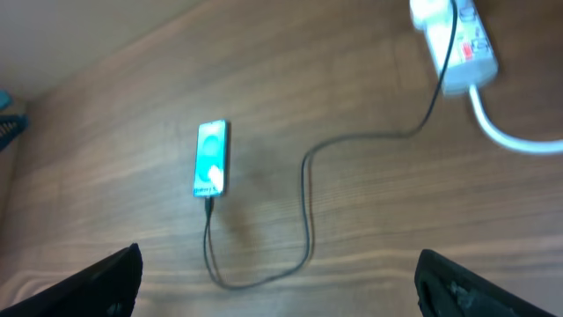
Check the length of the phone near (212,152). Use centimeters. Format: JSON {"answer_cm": 14.7}
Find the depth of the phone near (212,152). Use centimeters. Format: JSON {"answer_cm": 54.5}
